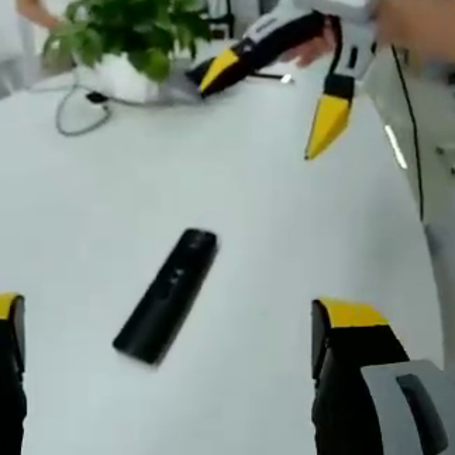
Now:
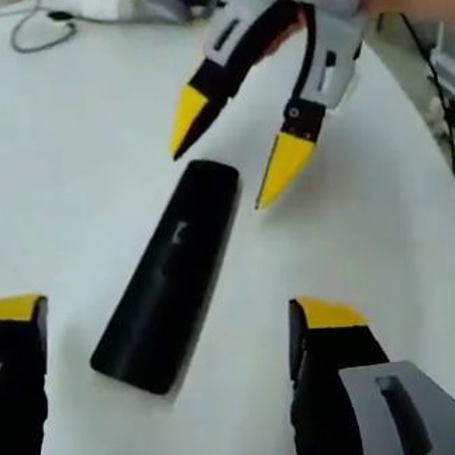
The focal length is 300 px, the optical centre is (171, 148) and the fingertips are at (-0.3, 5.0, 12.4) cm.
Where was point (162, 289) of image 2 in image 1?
[161, 307]
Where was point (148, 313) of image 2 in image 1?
[147, 317]
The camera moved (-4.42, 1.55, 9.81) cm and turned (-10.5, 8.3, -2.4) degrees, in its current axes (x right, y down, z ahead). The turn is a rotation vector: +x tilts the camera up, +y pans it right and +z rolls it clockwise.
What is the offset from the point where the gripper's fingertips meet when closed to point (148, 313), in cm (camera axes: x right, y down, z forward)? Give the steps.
Match in image 1: (147, 317)
Lens distortion: too large to triangulate
Depth ≈ 13.4 cm
Right of the camera ≈ -1.2 cm
Down from the camera ≈ 8.3 cm
From the fingertips = (right, down, depth) - fingertips = (-1.2, 8.3, 13.4) - (-0.3, 5.0, 12.4) = (-0.9, 3.3, 1.0) cm
Between the fingers? no
